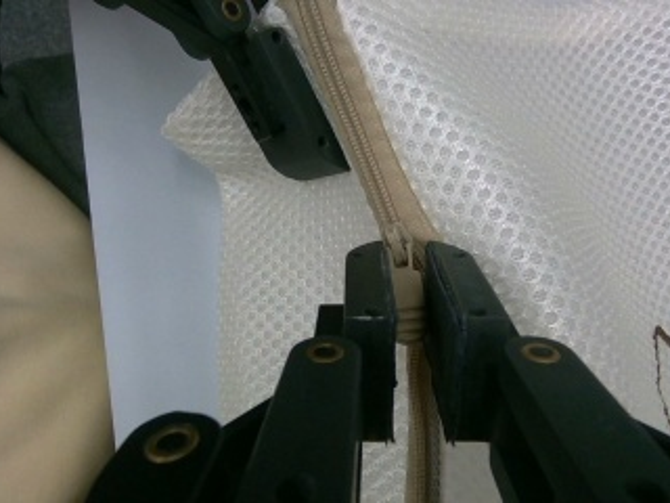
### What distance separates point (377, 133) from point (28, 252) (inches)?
Estimated: 7.7 inches.

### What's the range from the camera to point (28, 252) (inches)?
Looks like 8.6 inches.

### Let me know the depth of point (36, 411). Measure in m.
Approximately 0.199 meters.

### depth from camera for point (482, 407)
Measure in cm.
The camera is 7.3 centimeters from point (482, 407).

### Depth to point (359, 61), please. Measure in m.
It's 0.093 meters away.

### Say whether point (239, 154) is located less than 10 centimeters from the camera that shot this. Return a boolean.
False

